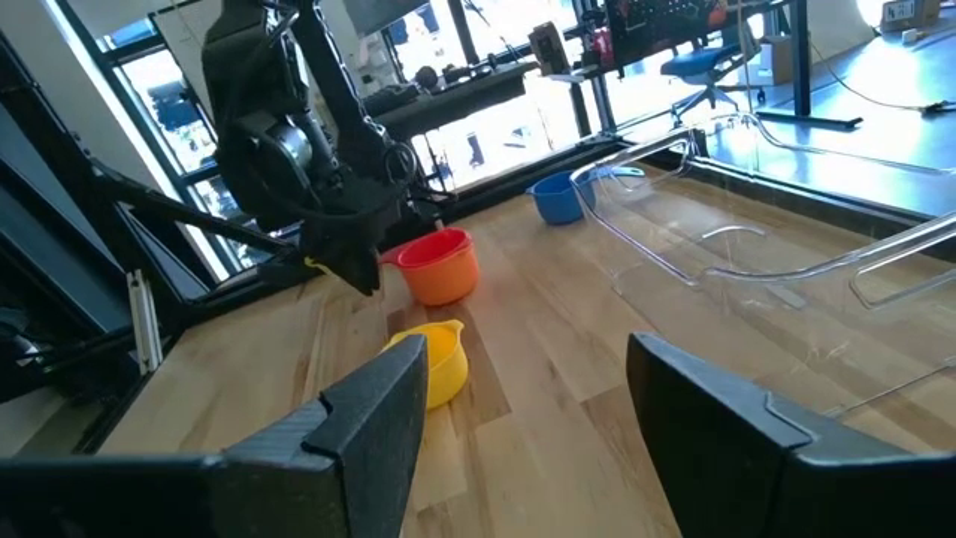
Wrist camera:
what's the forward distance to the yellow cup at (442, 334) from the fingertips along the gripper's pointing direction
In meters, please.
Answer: 0.266 m
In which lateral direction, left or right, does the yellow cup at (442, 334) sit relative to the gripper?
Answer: left
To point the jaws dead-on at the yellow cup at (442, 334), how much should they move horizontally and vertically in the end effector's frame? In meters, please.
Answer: left: 0.048 m / down: 0.136 m
